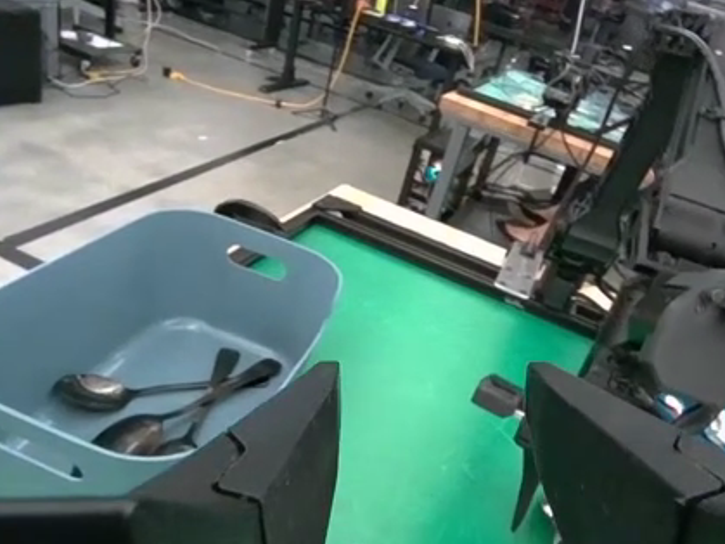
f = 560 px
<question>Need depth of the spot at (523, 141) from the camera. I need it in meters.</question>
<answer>About 1.93 m.</answer>
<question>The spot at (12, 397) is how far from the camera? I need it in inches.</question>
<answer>About 15 in.</answer>
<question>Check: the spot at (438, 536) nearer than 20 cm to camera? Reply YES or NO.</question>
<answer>NO.</answer>
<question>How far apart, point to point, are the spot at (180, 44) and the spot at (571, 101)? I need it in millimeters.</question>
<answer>About 4102 mm.</answer>
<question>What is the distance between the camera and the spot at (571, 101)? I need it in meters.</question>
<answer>About 1.86 m.</answer>
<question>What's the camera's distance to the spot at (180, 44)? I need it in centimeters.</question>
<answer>About 497 cm.</answer>
